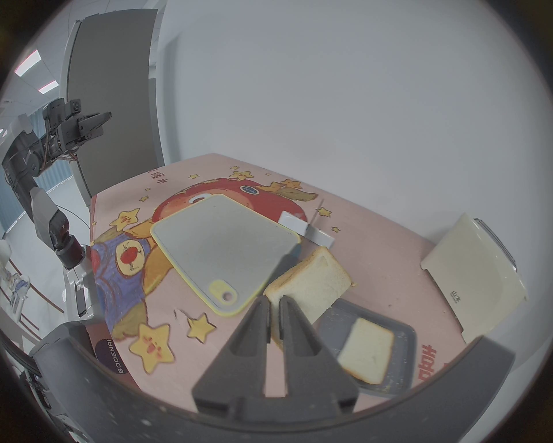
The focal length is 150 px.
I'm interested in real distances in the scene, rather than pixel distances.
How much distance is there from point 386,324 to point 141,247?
0.427 m

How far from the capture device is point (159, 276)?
0.188 metres

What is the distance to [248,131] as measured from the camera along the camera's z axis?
0.539m

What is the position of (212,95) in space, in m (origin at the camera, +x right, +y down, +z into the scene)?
(-0.292, -0.590, 0.536)

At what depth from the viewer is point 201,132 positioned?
697 mm

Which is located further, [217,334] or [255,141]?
[255,141]

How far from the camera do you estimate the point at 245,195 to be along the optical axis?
39.9 cm

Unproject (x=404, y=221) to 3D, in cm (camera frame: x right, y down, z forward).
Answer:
(39.1, 0.1, 36.5)

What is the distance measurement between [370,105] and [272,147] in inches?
13.65

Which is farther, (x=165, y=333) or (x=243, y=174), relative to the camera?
(x=243, y=174)

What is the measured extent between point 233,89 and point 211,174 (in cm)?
37.6

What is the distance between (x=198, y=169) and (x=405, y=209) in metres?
0.716

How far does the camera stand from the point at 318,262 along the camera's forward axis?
0.331 ft

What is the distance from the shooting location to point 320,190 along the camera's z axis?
0.476 metres

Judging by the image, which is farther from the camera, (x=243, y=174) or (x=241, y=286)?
(x=243, y=174)

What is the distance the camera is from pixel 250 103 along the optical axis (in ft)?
1.546

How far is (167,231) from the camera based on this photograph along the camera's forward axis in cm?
25.7
